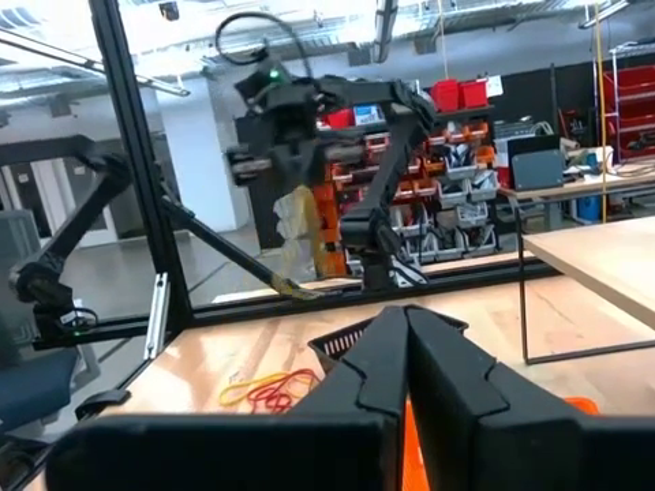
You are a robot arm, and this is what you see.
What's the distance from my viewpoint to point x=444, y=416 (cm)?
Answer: Roughly 6.9 cm from the viewpoint.
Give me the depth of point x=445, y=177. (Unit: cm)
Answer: 231.8 cm or so.
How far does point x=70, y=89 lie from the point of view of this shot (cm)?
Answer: Point x=70, y=89 sits about 410.1 cm away.
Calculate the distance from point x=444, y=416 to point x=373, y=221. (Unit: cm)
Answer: Roughly 66.5 cm in a straight line.
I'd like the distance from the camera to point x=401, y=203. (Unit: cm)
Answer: Looks like 236.6 cm.
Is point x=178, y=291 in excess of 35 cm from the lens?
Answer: yes
